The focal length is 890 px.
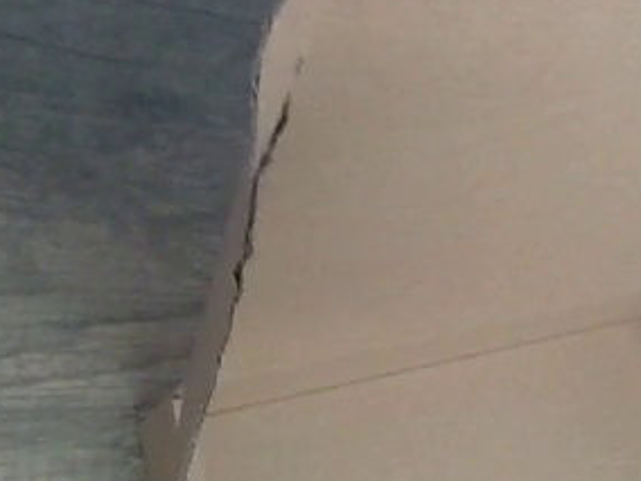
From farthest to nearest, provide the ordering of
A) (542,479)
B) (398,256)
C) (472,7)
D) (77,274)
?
(542,479), (77,274), (398,256), (472,7)

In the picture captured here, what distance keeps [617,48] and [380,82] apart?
0.066m

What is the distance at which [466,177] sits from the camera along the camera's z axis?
0.251m

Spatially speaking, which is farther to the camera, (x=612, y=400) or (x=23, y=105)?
(x=612, y=400)

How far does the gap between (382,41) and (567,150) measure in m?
0.090

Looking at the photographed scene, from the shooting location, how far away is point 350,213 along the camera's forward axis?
0.811ft

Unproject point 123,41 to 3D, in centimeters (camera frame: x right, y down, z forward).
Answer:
(-8.5, -8.6, 38.2)

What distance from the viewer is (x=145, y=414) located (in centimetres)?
33.3

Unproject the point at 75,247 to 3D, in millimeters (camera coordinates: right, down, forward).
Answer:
(-95, 2, 345)

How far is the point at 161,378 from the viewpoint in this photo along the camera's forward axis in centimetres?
34.0

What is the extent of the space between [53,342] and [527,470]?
205 millimetres

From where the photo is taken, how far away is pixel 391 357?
1.165 feet

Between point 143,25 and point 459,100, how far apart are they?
21.3 centimetres

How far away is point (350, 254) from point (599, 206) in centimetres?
9.1

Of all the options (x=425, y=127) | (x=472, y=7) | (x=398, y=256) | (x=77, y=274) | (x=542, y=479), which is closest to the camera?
(x=472, y=7)

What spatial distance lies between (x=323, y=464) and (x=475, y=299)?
0.089 meters

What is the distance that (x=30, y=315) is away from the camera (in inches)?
13.02

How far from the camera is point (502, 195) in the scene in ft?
0.878

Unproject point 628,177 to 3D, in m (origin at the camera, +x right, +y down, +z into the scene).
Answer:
(0.100, -0.021, 0.284)

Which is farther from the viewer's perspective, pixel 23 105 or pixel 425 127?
pixel 23 105

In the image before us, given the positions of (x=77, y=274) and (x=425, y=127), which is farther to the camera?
(x=77, y=274)

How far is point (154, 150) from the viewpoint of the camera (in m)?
0.370

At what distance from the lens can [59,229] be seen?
0.345 meters
